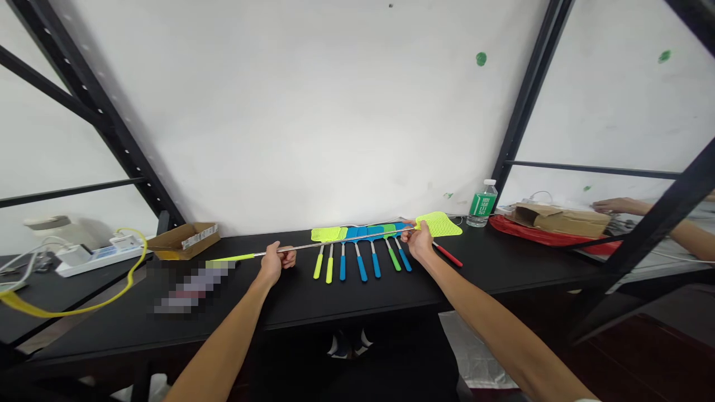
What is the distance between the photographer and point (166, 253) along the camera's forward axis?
1.646 feet

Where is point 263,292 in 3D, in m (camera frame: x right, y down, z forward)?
(-0.192, 0.236, 0.349)

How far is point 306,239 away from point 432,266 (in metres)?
0.41

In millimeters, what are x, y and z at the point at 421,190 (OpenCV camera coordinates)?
(237, -57, 696)

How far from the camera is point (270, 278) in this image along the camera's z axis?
378 millimetres

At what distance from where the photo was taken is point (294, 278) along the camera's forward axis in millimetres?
425

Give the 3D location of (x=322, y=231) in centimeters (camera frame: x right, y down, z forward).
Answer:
(-14.4, 14.7, 65.5)

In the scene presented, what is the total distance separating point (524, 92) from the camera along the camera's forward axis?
0.53 meters

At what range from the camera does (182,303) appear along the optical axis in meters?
0.41

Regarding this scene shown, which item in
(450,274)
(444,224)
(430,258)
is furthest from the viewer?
(444,224)

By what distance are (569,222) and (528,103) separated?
48.3 centimetres

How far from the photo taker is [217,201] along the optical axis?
1.968 ft

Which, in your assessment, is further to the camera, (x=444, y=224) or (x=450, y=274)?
(x=444, y=224)

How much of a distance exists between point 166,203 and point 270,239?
1.113 feet

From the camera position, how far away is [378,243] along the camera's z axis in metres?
0.56

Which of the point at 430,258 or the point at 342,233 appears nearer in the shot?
the point at 430,258

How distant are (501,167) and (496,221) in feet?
0.88

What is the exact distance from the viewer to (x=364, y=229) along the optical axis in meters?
0.65

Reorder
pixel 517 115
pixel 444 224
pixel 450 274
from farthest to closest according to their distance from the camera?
pixel 517 115, pixel 444 224, pixel 450 274

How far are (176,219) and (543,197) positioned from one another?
4.398 ft

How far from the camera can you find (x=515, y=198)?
88.5cm

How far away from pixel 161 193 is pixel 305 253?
0.50 m
